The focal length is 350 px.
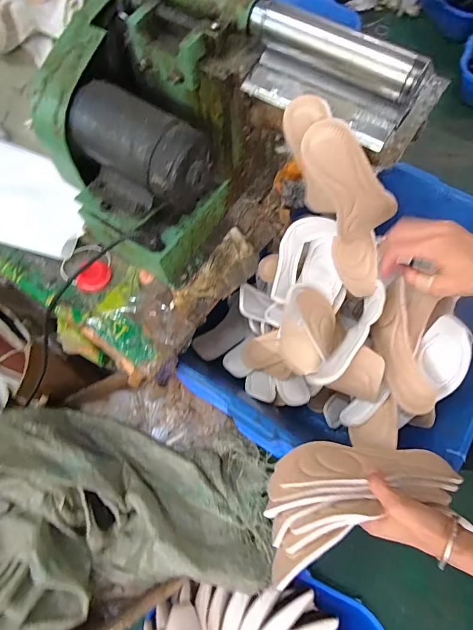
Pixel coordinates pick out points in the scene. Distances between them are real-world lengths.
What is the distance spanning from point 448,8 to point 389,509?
7.427ft

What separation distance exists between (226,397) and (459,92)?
1.814 meters

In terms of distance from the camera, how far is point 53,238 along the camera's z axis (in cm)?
54.6

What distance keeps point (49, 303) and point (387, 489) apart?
1.670ft

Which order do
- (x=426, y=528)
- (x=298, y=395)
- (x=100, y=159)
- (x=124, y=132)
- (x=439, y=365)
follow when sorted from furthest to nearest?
(x=298, y=395) → (x=439, y=365) → (x=100, y=159) → (x=124, y=132) → (x=426, y=528)

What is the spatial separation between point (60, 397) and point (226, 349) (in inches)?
14.90

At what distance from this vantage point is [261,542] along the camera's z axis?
0.594m

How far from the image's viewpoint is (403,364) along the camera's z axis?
0.516 metres

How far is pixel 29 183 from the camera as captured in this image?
0.610 m

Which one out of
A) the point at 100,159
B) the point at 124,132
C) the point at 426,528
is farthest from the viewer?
the point at 100,159

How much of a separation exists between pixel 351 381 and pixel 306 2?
2086mm

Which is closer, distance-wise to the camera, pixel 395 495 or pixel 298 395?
pixel 395 495

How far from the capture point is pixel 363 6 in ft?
6.326

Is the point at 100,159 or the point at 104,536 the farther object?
the point at 104,536

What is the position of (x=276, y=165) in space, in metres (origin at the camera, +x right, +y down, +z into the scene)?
(0.067, -0.252, 0.595)

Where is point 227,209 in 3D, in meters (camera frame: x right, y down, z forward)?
(-0.015, -0.167, 0.556)

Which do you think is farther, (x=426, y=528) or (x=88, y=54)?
(x=88, y=54)

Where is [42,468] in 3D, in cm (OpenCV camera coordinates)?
(-29.6, 23.4, 53.7)

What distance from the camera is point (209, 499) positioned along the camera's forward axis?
2.017 ft

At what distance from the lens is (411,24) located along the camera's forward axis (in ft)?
6.034

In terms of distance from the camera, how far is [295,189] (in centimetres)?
55.8

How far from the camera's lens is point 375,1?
190.0cm

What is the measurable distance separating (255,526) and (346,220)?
0.506 metres
